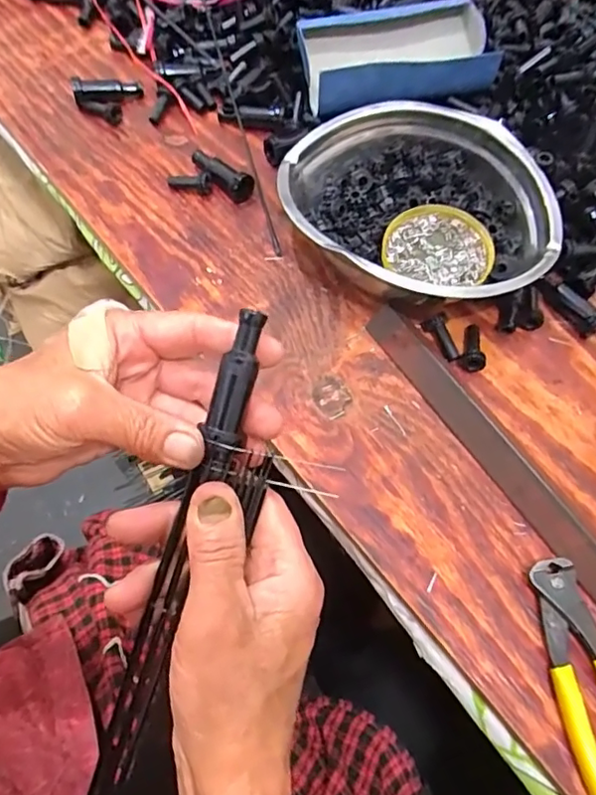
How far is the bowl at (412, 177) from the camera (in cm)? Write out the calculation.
Edge pixels: (280, 202), (558, 202)
Physical span ≈ 22.7 cm
Apparent span = 558 - 280 = 278 px
Focal length ≈ 560 px
Depth = focal length · physical span / apparent span = 560 · 22.7 / 278 = 45.7 cm
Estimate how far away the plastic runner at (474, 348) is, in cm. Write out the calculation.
Edge pixels: (468, 325), (478, 371)
Physical span ≈ 3.6 cm
Apparent span = √((478 - 468)² + (371 - 325)²) = 47 px
Depth = focal length · physical span / apparent span = 560 · 3.6 / 47 = 42.9 cm
